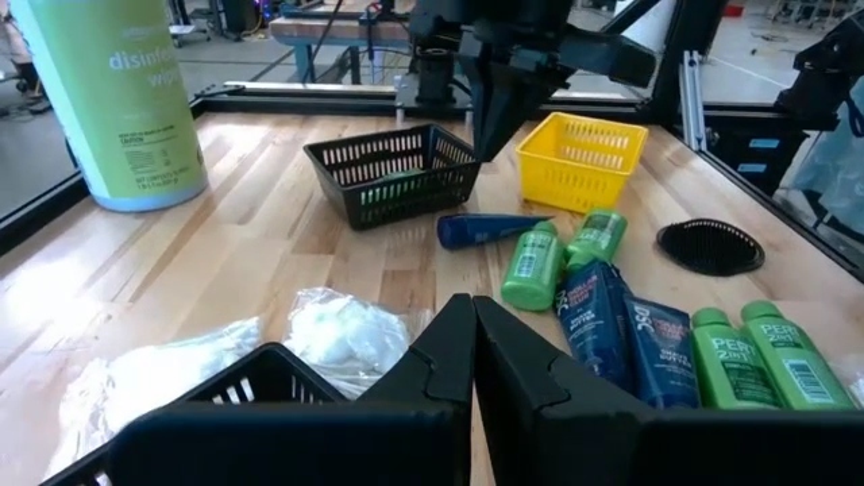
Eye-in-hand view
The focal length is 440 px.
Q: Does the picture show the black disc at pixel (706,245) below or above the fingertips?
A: In the picture, the black disc at pixel (706,245) is above the fingertips.
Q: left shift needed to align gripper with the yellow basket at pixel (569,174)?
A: No
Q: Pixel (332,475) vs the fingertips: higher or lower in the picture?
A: Pixel (332,475) is lower in the picture.
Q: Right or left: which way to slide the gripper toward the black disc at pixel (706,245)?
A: Looks like right.
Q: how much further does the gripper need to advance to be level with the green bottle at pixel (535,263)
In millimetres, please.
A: 210mm or so.
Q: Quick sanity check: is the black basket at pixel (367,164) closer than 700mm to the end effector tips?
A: Yes
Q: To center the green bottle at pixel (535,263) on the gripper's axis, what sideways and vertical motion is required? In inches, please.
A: Move the gripper 2.6in to the right and 2.7in down.
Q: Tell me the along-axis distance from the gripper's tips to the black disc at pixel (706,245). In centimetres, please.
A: That'd be 27.9cm.
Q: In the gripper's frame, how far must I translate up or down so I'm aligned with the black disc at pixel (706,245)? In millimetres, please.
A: The up/down offset of the black disc at pixel (706,245) from the tool axis, in the tool frame, is 78mm down.
